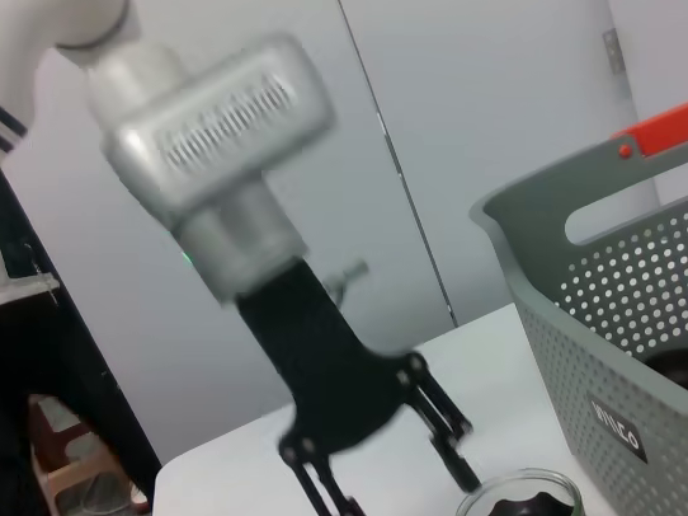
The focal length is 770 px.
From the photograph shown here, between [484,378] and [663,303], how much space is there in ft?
0.569

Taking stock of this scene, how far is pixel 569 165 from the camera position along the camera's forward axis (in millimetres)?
539

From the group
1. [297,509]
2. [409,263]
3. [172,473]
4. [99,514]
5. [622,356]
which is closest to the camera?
[622,356]

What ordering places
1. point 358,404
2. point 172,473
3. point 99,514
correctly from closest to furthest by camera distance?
point 358,404 < point 172,473 < point 99,514

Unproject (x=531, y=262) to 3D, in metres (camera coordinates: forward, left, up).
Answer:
(0.543, -0.132, -0.003)

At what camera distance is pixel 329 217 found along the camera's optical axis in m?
0.853

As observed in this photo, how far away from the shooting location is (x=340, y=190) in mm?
844

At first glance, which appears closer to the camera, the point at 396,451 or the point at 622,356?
the point at 622,356

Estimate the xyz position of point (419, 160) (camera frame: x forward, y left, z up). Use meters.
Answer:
(0.839, -0.082, 0.106)

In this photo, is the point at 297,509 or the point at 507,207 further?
the point at 297,509

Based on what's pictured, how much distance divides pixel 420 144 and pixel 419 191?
52 mm

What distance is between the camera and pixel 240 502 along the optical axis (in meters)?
0.652

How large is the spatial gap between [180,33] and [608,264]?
0.482m

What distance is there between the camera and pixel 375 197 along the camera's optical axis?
84.8 centimetres

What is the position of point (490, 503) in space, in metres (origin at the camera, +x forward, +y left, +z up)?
(0.477, -0.091, -0.153)

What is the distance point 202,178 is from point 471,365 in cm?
41.9

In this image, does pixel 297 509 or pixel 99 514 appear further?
pixel 99 514

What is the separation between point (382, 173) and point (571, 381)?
441 mm

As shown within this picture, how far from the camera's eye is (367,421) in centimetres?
42.5

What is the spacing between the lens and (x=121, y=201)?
2.765ft

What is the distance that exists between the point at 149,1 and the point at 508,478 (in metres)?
0.575

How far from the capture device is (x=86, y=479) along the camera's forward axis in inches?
89.06

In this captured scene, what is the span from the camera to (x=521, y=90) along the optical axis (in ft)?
2.701
